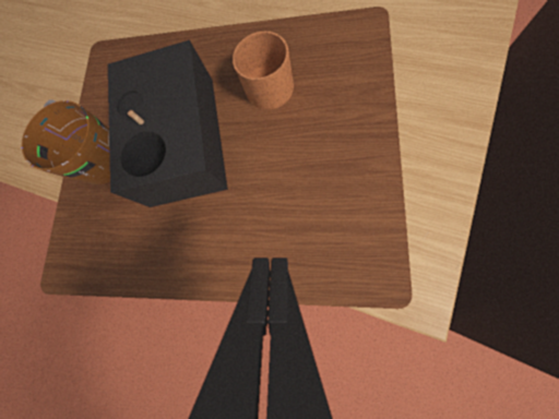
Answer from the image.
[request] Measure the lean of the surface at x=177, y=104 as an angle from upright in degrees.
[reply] 90°
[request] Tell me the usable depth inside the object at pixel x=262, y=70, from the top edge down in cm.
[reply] 5.0cm
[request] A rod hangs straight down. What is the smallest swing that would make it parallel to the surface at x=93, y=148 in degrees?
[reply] 3°
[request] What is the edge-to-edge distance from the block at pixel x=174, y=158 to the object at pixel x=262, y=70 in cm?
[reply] 4.5cm
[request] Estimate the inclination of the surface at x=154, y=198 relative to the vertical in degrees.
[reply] 0°
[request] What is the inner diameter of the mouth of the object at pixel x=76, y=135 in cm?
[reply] 8.5cm
